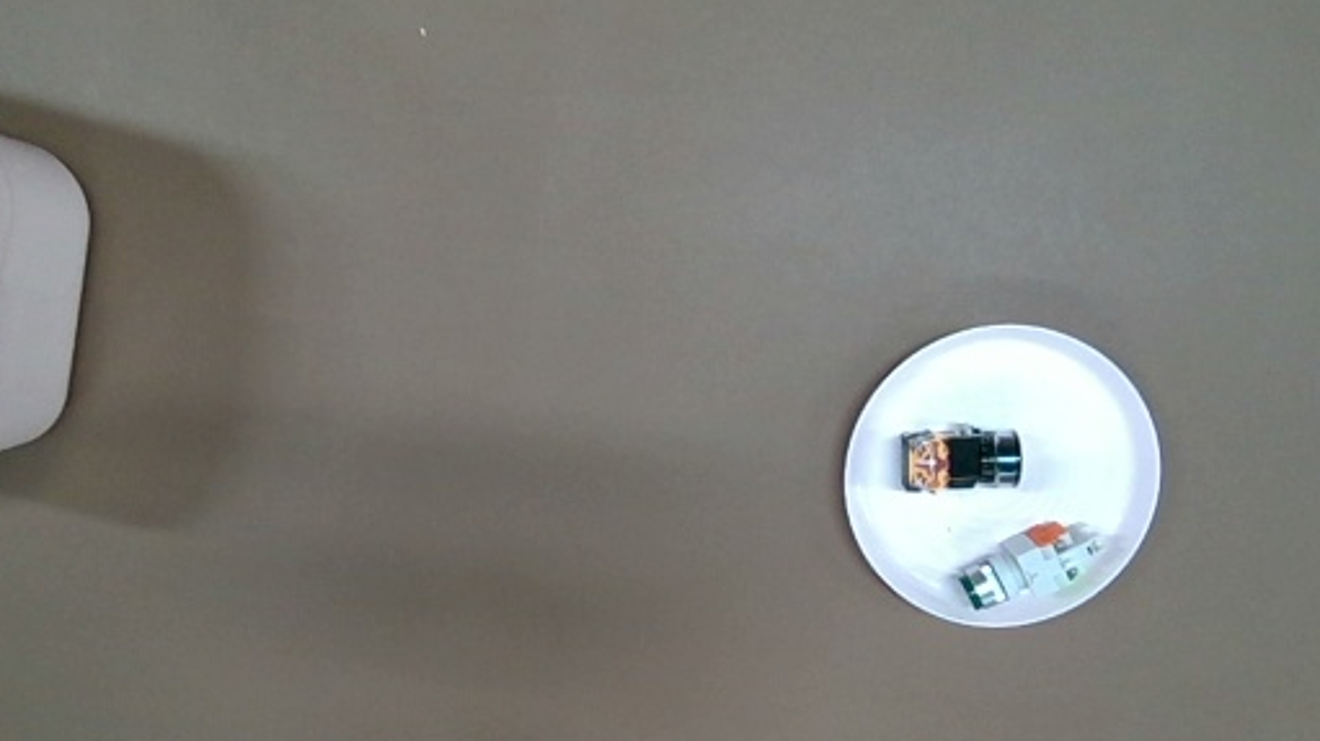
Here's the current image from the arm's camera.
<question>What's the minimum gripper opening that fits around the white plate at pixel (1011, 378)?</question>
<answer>About 0.185 m</answer>
